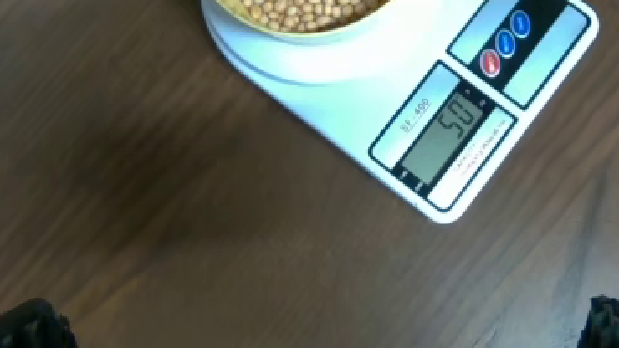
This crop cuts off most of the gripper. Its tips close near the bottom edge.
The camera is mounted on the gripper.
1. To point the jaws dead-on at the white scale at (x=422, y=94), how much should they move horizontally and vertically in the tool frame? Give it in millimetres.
53 mm right and 36 mm down
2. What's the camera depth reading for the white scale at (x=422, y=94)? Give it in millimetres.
approx. 303 mm
